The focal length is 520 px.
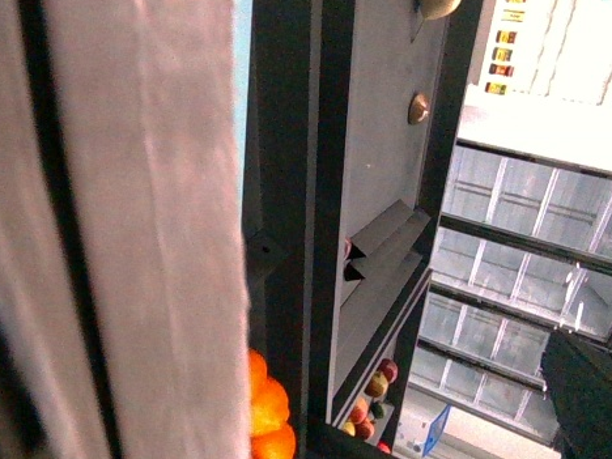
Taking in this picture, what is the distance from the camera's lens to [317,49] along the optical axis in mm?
580

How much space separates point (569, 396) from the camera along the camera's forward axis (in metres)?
0.092

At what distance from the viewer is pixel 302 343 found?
81.0 centimetres

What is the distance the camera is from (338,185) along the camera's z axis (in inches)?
30.00
